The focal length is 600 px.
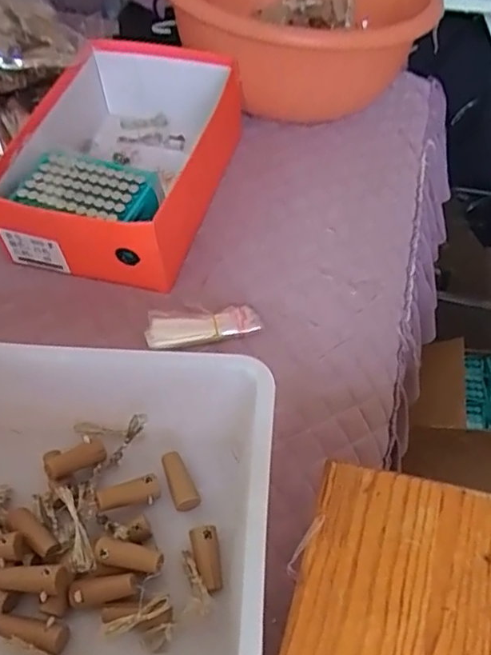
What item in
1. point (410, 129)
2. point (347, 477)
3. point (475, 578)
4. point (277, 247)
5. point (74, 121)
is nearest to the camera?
point (475, 578)

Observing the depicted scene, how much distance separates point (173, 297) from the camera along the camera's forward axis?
0.64 meters

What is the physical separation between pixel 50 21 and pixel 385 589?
2.479ft

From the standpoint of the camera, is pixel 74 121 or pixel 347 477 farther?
pixel 74 121

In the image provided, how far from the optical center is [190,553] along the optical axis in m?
0.47

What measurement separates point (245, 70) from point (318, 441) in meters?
0.44

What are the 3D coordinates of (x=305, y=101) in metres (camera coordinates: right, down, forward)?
(0.075, -0.278, 0.796)

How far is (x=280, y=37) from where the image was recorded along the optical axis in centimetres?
71.0

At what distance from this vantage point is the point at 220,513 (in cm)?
48.4

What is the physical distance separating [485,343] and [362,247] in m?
0.40

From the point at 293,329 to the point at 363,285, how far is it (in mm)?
107

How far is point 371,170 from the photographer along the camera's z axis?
796 mm

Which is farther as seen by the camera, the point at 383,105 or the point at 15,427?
the point at 383,105

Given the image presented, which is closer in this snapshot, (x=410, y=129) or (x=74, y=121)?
(x=74, y=121)

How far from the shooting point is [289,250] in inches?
26.72

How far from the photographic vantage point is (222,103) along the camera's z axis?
2.268 ft

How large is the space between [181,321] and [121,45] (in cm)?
38.0

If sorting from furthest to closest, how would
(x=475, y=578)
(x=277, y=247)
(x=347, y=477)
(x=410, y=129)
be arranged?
(x=410, y=129), (x=277, y=247), (x=347, y=477), (x=475, y=578)

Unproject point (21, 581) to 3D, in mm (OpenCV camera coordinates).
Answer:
(-165, 186, 427)

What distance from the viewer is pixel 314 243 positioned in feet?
2.26

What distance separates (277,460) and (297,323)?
0.523ft

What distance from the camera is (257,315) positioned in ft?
2.02

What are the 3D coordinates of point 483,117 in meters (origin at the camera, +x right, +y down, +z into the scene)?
(0.382, -0.331, 1.006)
